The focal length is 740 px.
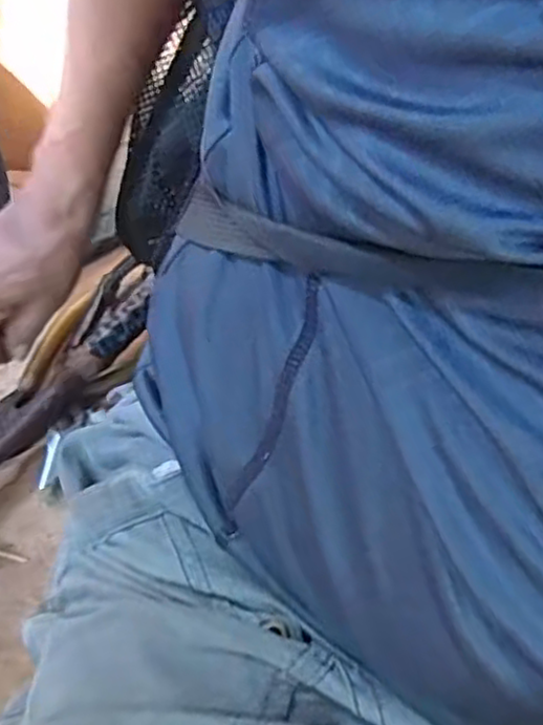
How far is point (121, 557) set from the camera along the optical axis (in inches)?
12.56

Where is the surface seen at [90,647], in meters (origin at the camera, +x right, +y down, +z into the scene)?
(-0.071, 0.108, 0.301)

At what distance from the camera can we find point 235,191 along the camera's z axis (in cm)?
26.9

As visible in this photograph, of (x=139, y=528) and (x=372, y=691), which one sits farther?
(x=139, y=528)

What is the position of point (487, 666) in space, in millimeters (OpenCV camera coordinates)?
(61, 87, 247)

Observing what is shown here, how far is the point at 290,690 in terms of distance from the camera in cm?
29.9

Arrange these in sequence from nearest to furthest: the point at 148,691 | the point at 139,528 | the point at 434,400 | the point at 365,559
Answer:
the point at 434,400 → the point at 365,559 → the point at 148,691 → the point at 139,528

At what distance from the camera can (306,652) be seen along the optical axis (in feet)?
0.964

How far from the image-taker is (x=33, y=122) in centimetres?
57.4

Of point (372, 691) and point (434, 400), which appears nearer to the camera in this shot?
point (434, 400)

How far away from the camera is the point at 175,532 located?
12.65 inches

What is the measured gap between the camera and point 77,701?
0.290m

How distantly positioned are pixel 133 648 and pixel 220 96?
0.213 meters

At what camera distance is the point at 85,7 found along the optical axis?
0.350 m

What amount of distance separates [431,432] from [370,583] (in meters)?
0.058

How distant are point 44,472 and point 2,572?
0.060 m

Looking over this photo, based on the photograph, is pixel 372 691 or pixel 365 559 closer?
pixel 365 559

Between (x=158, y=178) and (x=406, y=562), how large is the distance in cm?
23.6

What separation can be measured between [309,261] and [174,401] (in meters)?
0.107

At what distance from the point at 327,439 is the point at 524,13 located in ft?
0.468

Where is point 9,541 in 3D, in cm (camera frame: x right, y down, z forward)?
(-15.6, 10.4, 44.4)

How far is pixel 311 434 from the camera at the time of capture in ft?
0.837

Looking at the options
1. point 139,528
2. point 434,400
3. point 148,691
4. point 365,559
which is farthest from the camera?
point 139,528
